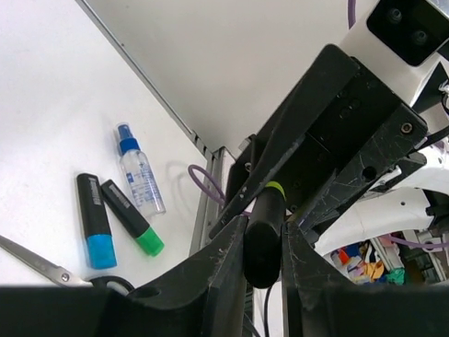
The distance separating the highlighter at pixel x=95, y=222 and the scissors at pixel x=54, y=273 is roughly 6.5 cm.
A ruler laid along the highlighter at pixel x=95, y=222 would read about 10.3 cm.
In terms of distance to the camera, between the highlighter at pixel x=95, y=222 and the scissors the larger belongs to the highlighter.
